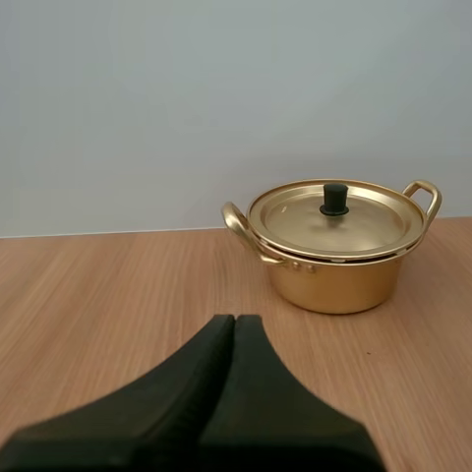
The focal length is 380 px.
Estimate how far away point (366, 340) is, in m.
0.323
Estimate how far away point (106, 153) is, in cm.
45.0
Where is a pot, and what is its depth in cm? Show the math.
Pixel: (333, 240)
Edge pixels: (331, 180), (331, 313)
Size in pixels = 313 - 180 = 133 px
Real size ≈ 12.5 cm
Distance = focal length · real size / size in pixels = 380 · 12.5 / 133 = 35.7 cm
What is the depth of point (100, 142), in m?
0.443
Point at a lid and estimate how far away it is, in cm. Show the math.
Pixel: (331, 220)
Edge pixels: (249, 220), (424, 220)
Size in pixels = 424 - 249 = 175 px
Real size ≈ 16.4 cm
Distance = focal length · real size / size in pixels = 380 · 16.4 / 175 = 35.6 cm
